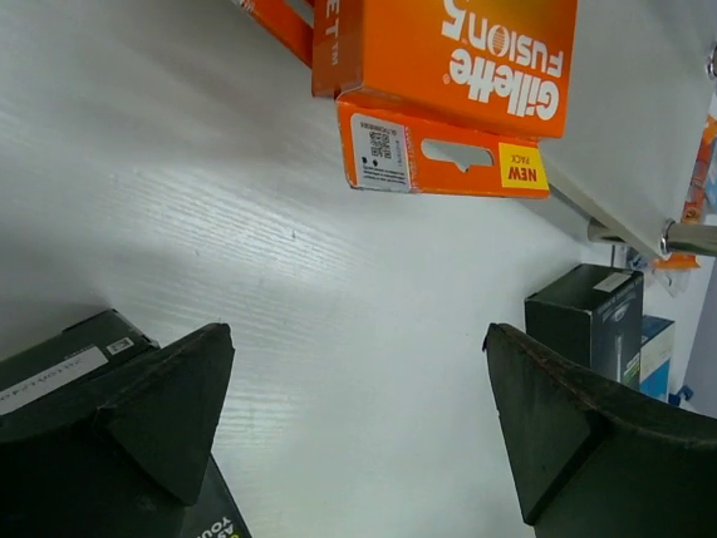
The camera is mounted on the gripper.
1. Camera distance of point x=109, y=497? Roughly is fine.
8 cm
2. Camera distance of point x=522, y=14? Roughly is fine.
16 cm
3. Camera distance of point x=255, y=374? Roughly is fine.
24 cm
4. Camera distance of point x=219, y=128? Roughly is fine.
21 cm
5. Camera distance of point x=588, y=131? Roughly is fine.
29 cm
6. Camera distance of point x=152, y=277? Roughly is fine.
21 cm
